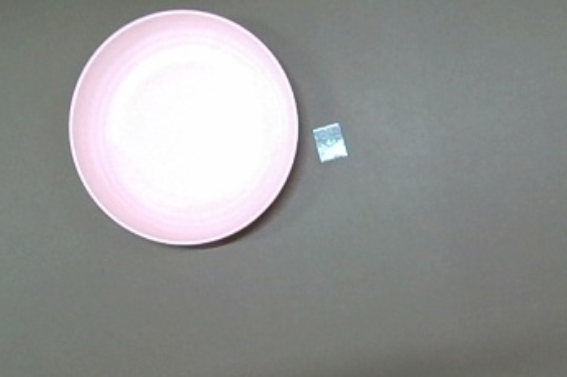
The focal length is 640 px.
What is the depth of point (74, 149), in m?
0.547
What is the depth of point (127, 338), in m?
0.579
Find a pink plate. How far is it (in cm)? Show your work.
Pixel: (184, 125)
Edge pixels: (132, 229), (235, 24)
Size in pixels = sqrt((235 - 132)^2 + (229 - 24)^2) = 229 px
Actual size ≈ 19.7 cm
Distance = focal length * actual size / size in pixels = 640 * 19.7 / 229 = 55.1 cm
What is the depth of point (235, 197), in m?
0.562
